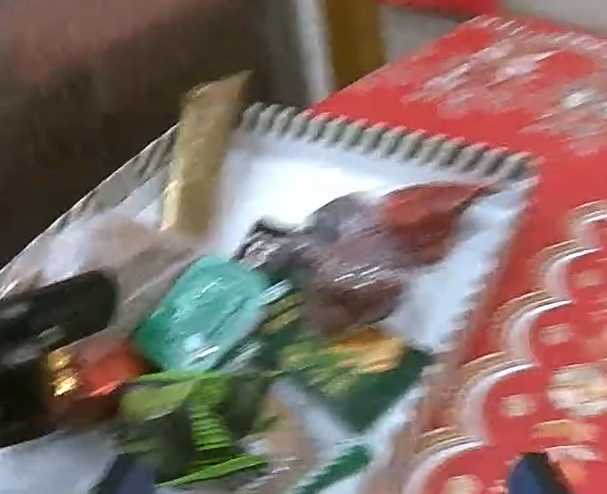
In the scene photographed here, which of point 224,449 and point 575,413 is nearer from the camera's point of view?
point 224,449

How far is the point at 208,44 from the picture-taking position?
2.012ft

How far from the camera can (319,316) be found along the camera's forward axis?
0.24 metres

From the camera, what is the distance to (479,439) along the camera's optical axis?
21.0 cm

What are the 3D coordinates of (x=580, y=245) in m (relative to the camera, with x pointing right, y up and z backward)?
(0.149, 0.004, -0.287)

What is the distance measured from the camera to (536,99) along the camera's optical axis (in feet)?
1.38

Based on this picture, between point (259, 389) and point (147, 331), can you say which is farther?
point (147, 331)

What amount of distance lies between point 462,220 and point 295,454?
16.7 centimetres

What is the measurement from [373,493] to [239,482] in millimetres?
44

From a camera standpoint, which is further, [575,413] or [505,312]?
[505,312]

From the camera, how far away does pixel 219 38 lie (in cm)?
62.1

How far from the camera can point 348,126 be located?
1.116 feet

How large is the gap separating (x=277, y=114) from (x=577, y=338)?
0.23 meters

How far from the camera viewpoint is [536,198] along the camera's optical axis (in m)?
0.32

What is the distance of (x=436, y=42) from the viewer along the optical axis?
53.4 centimetres

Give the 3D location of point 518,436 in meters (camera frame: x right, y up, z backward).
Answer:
(0.085, -0.073, -0.209)

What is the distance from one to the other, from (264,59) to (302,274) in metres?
0.50

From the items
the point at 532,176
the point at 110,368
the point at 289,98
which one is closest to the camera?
the point at 110,368

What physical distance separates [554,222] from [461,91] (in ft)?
0.58

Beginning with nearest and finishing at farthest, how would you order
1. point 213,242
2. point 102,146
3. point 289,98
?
1. point 213,242
2. point 102,146
3. point 289,98

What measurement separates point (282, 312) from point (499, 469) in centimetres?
11.3

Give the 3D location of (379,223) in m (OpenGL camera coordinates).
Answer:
(0.033, 0.010, -0.251)

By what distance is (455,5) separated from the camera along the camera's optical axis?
621 mm
